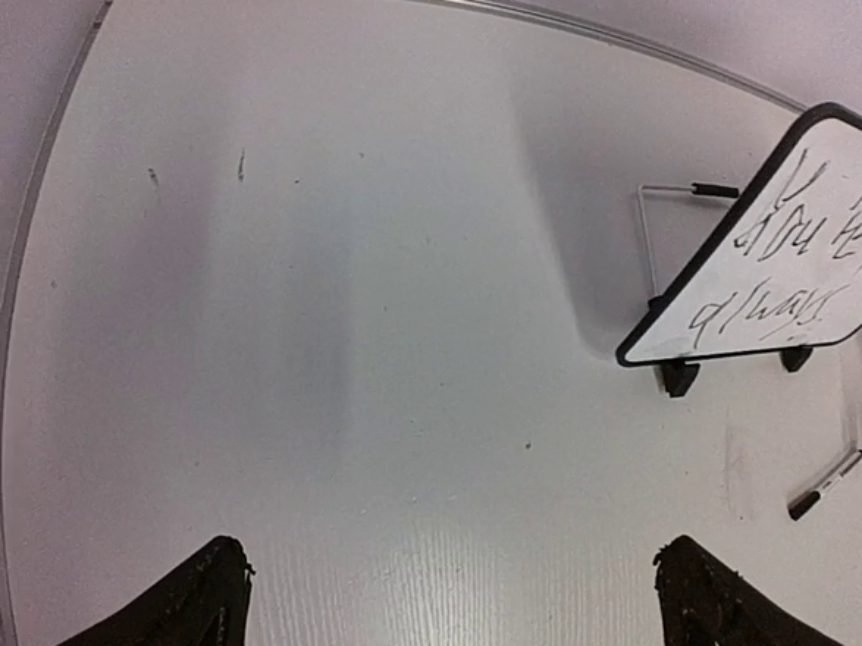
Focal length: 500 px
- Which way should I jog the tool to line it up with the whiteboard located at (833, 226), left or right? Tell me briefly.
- Hmm, right.
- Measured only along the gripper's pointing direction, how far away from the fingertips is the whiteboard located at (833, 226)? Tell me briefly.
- 16.6 centimetres forward.
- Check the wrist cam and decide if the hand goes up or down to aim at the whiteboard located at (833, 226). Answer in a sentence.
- Head up to aim at the whiteboard located at (833, 226).
